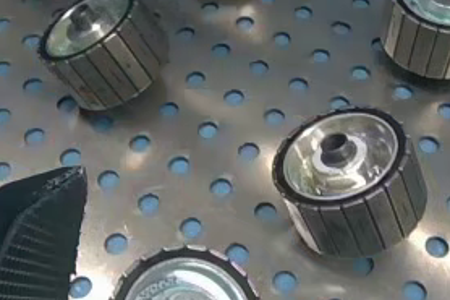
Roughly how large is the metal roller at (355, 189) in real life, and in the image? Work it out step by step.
Real size ≈ 4.2 cm
Edges: (320, 115), (384, 248)
Size in the image = √((384 - 320)² + (248 - 115)²) = 148 px
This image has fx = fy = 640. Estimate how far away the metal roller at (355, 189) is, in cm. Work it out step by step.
Distance from the camera = focal length × real size / size in the image = 640 × 4.2 / 148 = 18.2 cm
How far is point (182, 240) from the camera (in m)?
0.191
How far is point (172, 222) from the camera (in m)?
0.196
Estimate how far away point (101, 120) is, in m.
0.220
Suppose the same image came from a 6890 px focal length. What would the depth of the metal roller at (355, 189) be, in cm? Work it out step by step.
Distance from the camera = focal length × real size / size in the image = 6890 × 4.2 / 148 = 195.5 cm
